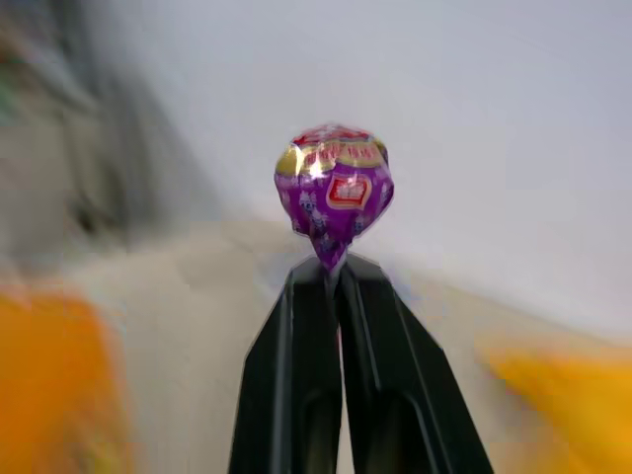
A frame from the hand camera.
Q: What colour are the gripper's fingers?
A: Black
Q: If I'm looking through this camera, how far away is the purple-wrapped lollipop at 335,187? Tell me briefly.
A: Around 8.4 centimeters.
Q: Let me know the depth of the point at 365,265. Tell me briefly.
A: Maybe 8.9 centimeters.
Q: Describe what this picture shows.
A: A black two-fingered gripper holds a lollipop in a shiny purple wrapper, with blurry orange and yellow shapes in the background.
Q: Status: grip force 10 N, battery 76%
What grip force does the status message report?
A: 10 N
